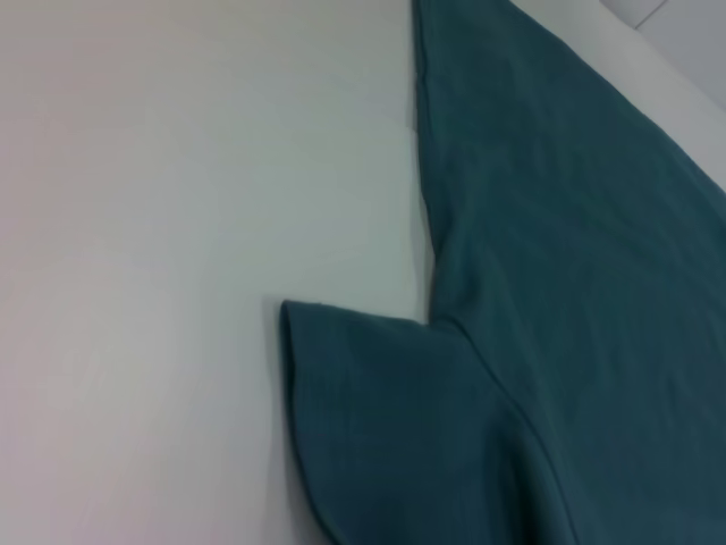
the spot at [57, 429] distance to camera - 17 cm
3D distance between the spot at [433, 165] and the spot at [665, 353] - 18 cm
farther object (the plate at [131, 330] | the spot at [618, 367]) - not in frame
